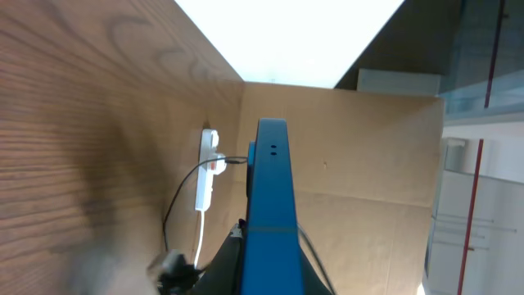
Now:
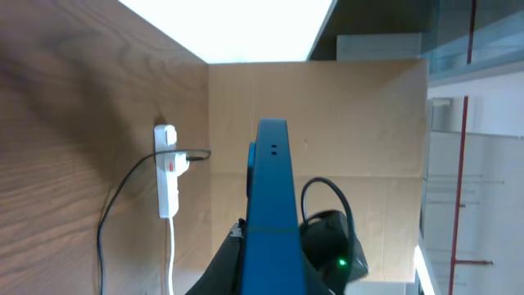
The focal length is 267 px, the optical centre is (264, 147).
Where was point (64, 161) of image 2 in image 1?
[148, 145]
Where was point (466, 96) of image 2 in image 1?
[481, 139]
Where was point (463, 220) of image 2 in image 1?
[470, 265]
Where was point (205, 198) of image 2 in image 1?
[226, 202]
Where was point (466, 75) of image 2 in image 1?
[482, 119]
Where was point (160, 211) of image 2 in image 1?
[196, 203]
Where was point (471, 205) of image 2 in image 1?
[480, 250]
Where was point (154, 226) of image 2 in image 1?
[189, 216]
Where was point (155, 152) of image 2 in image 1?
[200, 152]
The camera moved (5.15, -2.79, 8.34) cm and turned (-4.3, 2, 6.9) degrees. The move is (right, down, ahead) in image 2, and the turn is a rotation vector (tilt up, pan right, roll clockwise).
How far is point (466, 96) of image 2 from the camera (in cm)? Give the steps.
Match in image 1: (481, 139)
Lens distortion: small
Without the rotation = (481, 139) rotated by (4.3, -2, -6.9) degrees = (464, 94)
Disparity in x = 464 - 466 = -2 px, too small to triangulate
Depth by eye ≈ 261.6 cm
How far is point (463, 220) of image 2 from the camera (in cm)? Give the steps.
Match in image 1: (470, 265)
Lens distortion: small
Without the rotation = (470, 265) rotated by (4.3, -2, -6.9) degrees = (461, 216)
Disparity in y = 216 - 220 = -4 px, too small to triangulate
Depth by eye ≈ 294.5 cm
